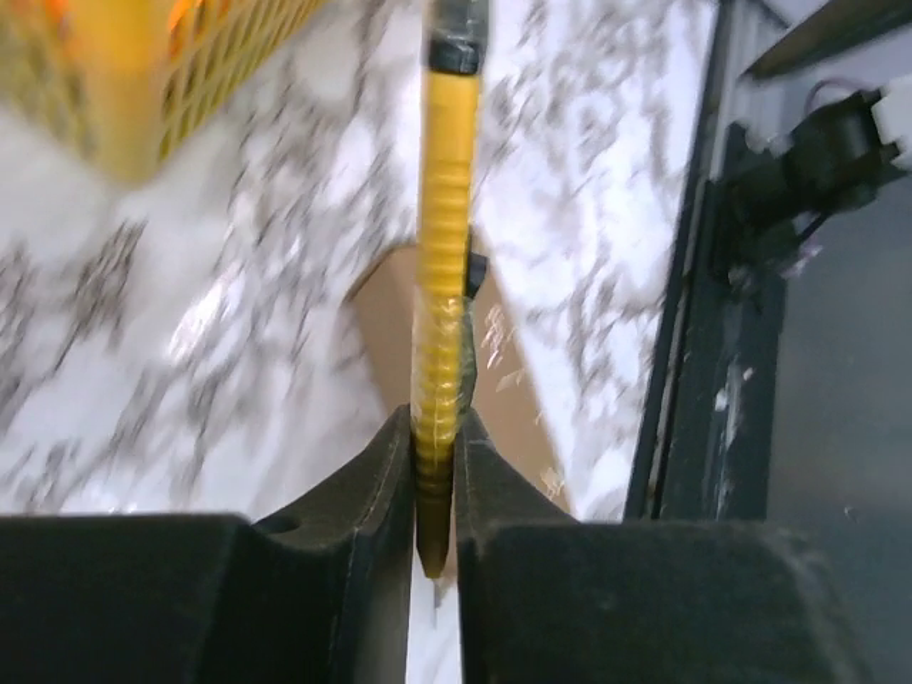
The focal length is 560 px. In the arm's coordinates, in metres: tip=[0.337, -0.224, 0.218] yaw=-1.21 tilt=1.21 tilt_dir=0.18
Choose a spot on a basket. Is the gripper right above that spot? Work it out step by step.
Basket: pixel (121, 77)
Going straight down, the gripper lands at: (299, 471)
Error right in the image ≈ -0.097 m
Error up in the image ≈ 0.124 m
Image right, in the arm's axes = (cos(yaw), sin(yaw)) = (cos(-1.21), sin(-1.21)) = (0.353, -0.936)
Image up, in the arm's axes = (-sin(yaw), cos(yaw)) = (0.936, 0.353)
Move = error right × image right + error up × image up = -0.097 × (0.353, -0.936) + 0.124 × (0.936, 0.353) = (0.082, 0.135) m
New position = tip + move = (0.337, -0.224) + (0.082, 0.135) = (0.419, -0.089) m
Distance to move = √(0.082² + 0.135²) = 0.158 m
Lined up (within 0.02 m)? 0.158 ≥ 0.02, so no
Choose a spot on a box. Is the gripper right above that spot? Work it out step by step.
Box: pixel (505, 399)
Going straight down, the gripper lands at: (299, 471)
Error right in the image ≈ 0.082 m
Error up in the image ≈ 0.032 m
Image right, in the arm's axes = (cos(yaw), sin(yaw)) = (cos(-1.21), sin(-1.21)) = (0.353, -0.936)
Image up, in the arm's axes = (-sin(yaw), cos(yaw)) = (0.936, 0.353)
Move = error right × image right + error up × image up = 0.082 × (0.353, -0.936) + 0.032 × (0.936, 0.353) = (0.059, -0.065) m
New position = tip + move = (0.337, -0.224) + (0.059, -0.065) = (0.396, -0.289) m
Distance to move = √(0.059² + (-0.065)²) = 0.088 m
Lined up (within 0.02 m)? 0.088 ≥ 0.02, so no
